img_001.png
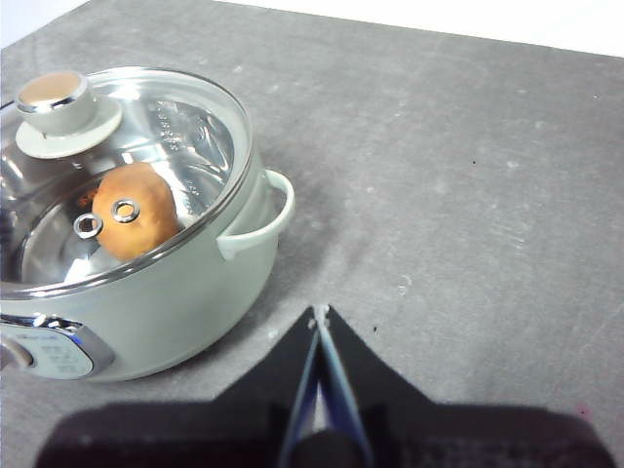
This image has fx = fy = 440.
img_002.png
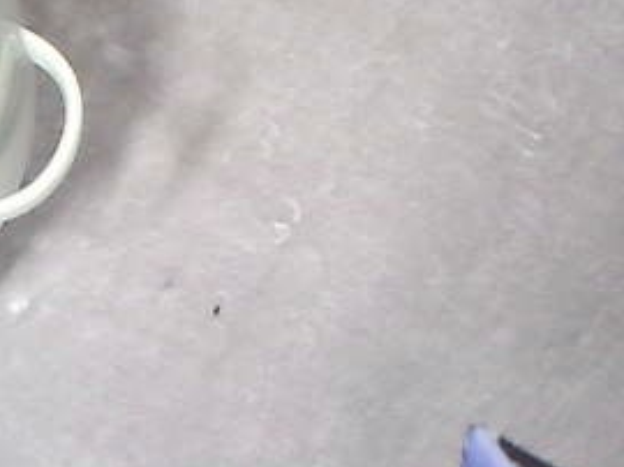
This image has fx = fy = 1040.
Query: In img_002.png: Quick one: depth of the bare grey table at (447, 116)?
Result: 49.6 cm from the camera.
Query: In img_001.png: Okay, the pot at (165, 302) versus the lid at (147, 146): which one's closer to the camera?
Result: The pot is nearer.
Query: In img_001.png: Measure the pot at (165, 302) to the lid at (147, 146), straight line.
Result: Estimated: 18.9 cm.
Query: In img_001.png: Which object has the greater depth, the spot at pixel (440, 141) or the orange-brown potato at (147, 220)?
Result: My answer is the spot at pixel (440, 141).
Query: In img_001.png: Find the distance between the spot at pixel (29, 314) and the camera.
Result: Its depth is about 25.6 cm.
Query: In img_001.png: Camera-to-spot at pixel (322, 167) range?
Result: Around 50.5 cm.
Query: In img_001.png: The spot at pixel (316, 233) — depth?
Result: Maybe 44.2 cm.
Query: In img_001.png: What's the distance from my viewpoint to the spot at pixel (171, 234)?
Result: The camera is 35.2 cm from the spot at pixel (171, 234).
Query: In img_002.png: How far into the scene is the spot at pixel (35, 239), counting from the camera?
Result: 44.8 cm or so.
